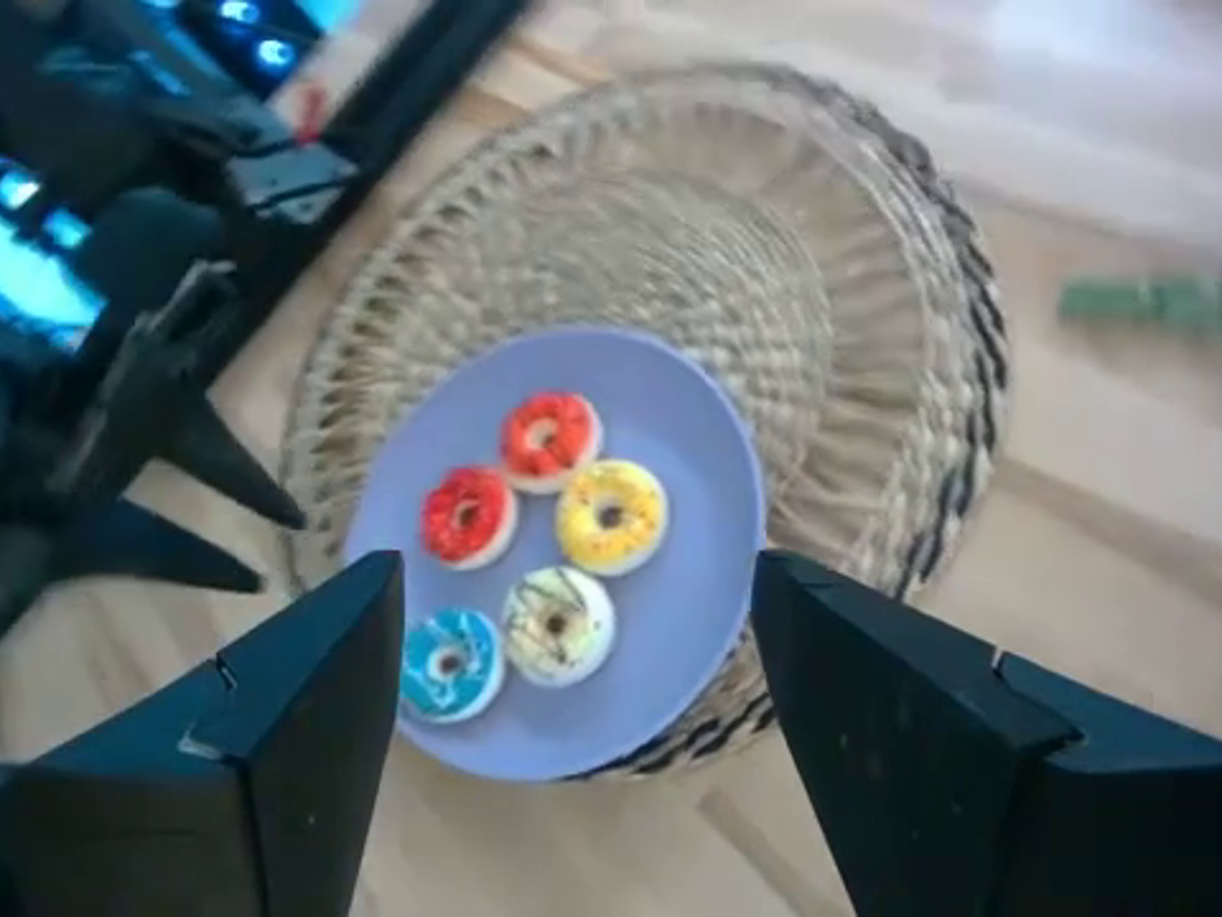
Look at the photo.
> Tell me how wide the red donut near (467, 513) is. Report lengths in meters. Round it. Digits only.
0.05
